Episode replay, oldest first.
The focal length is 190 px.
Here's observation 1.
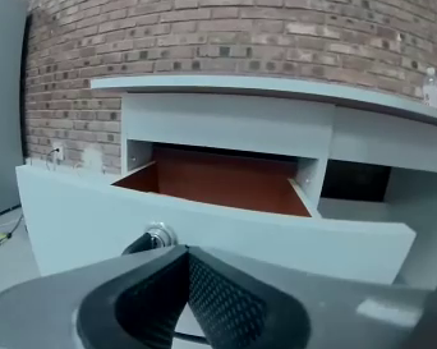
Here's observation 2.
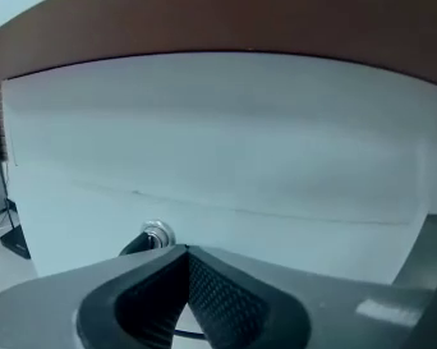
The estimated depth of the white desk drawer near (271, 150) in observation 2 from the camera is 10.1 cm.
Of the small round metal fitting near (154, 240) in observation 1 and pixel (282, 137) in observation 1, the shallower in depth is the small round metal fitting near (154, 240) in observation 1.
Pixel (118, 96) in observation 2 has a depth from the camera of 9.7 cm.
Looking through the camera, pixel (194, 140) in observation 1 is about 28.5 cm away.
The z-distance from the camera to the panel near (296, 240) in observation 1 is 11.9 cm.
